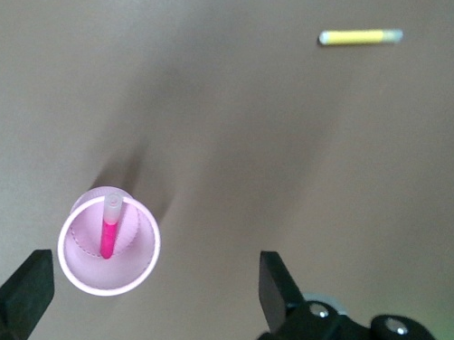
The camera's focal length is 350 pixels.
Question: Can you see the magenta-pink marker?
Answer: yes

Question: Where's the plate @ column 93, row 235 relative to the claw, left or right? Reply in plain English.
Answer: No plate in view, so I can't say.

